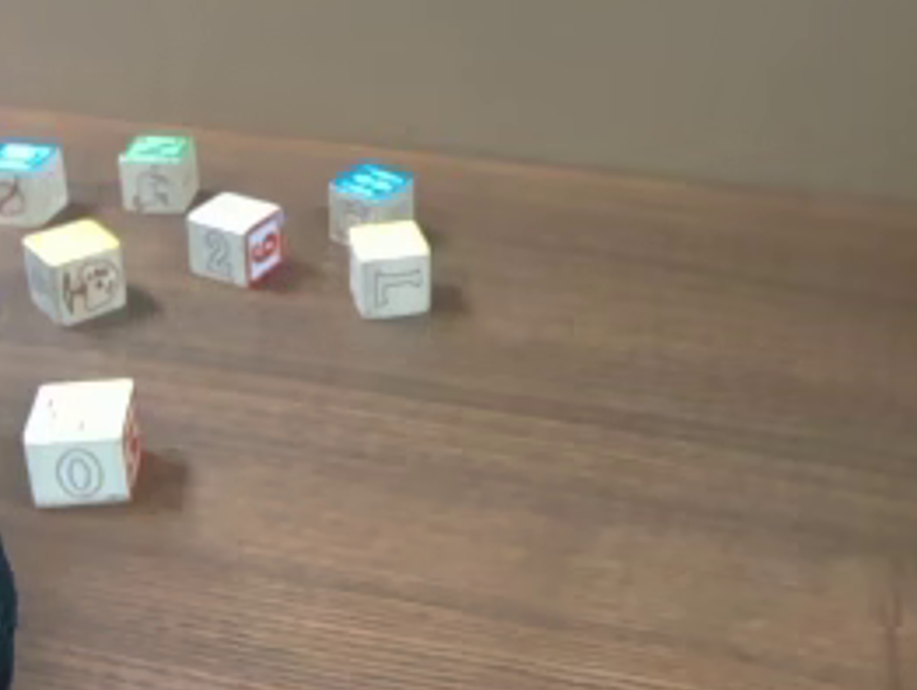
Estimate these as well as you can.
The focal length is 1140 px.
gripper aperture needed for the pale cube at [78, 436]?
[a] 1.9 centimeters
[b] 6.0 centimeters
[c] 10.6 centimeters
[d] 3.4 centimeters
Answer: d
